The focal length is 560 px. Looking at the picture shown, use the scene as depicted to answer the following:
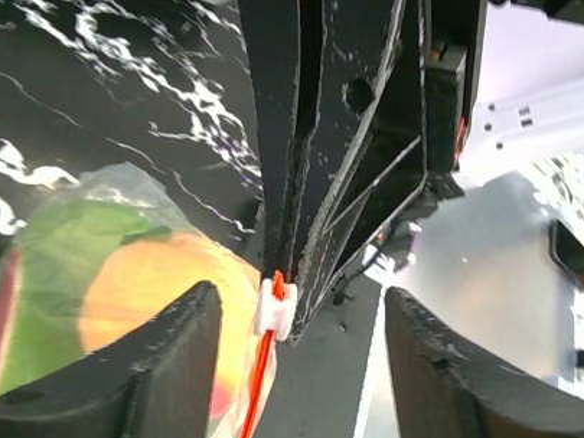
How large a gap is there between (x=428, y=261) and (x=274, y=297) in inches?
20.18

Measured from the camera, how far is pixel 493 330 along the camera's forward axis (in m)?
0.690

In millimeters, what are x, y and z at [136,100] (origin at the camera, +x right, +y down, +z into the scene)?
(-132, -101, 481)

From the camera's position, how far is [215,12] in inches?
22.32

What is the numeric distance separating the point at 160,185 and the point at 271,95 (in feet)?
1.051

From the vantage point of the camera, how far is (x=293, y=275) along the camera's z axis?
16.6 cm

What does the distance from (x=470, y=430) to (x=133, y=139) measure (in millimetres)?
441

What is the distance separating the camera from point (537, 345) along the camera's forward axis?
0.741m

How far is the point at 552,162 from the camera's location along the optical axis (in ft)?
3.030

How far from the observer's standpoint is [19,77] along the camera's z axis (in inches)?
16.76

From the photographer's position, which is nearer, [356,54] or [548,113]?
[356,54]

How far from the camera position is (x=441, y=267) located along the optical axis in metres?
0.663

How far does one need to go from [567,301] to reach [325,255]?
76.9 cm

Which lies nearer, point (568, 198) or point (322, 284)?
point (322, 284)

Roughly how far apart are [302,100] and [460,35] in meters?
0.054

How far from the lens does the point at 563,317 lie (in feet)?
2.627

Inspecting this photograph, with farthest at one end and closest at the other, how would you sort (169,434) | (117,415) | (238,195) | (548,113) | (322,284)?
(238,195), (548,113), (322,284), (169,434), (117,415)

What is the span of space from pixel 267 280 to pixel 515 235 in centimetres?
69.8

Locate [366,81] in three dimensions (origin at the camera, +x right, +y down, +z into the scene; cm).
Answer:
(2.0, -3.6, 14.7)

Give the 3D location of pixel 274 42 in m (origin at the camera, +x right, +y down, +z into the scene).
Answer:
(-0.005, -0.048, 0.152)

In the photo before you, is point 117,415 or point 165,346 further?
point 165,346

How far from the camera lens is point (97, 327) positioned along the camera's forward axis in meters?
0.238

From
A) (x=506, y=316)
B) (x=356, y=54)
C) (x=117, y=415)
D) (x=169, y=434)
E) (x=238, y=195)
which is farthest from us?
(x=506, y=316)
